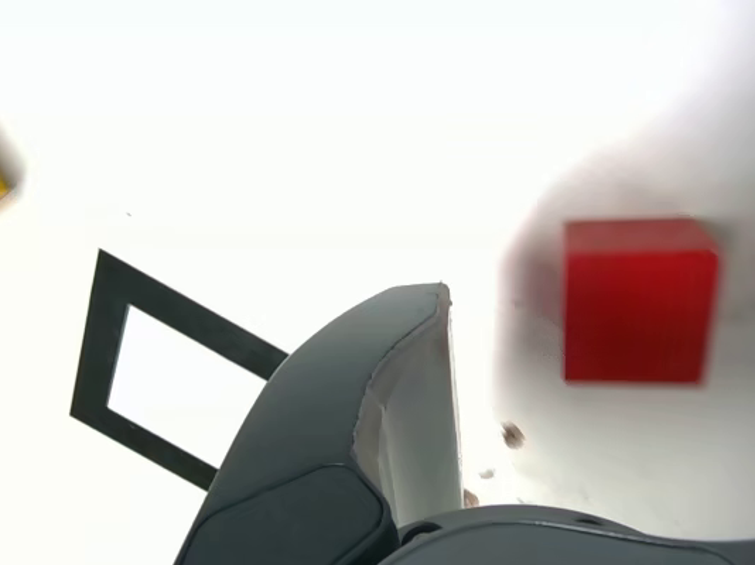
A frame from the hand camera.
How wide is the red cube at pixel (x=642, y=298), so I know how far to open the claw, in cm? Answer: That'd be about 4.0 cm.
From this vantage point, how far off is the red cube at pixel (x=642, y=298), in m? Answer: Depth: 0.148 m.
